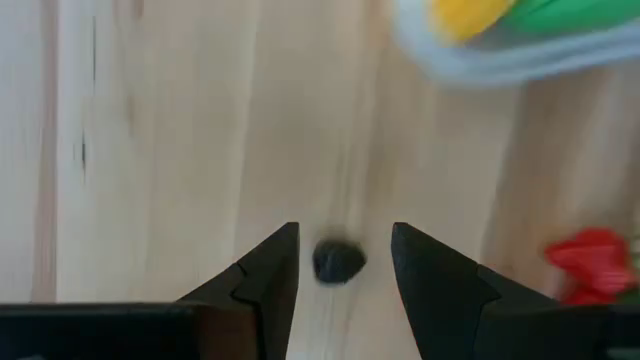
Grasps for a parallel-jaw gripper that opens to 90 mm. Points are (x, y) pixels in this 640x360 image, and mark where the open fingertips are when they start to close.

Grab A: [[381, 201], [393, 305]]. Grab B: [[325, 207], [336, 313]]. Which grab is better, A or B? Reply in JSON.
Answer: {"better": "B", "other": "misses"}

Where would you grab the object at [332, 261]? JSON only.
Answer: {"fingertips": [[338, 224], [341, 297]]}

